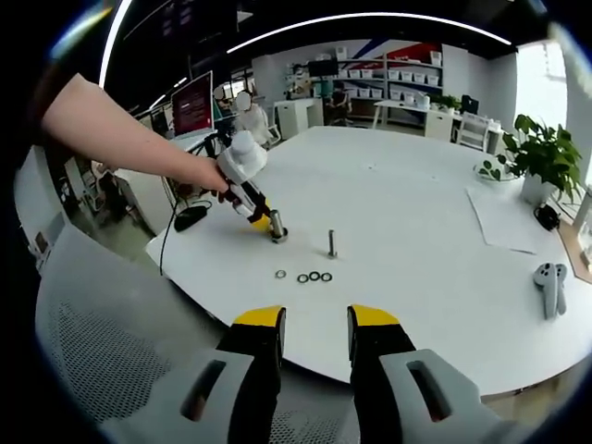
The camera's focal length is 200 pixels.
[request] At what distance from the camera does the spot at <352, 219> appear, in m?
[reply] 0.422 m.
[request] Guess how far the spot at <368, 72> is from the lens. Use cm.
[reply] 401.0 cm.
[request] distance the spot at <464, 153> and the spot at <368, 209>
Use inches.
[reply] 30.9 in.
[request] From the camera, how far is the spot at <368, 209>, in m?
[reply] 0.443 m.
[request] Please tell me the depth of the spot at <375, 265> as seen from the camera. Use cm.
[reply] 32.1 cm.
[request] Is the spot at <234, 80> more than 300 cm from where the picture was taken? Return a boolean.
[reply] True
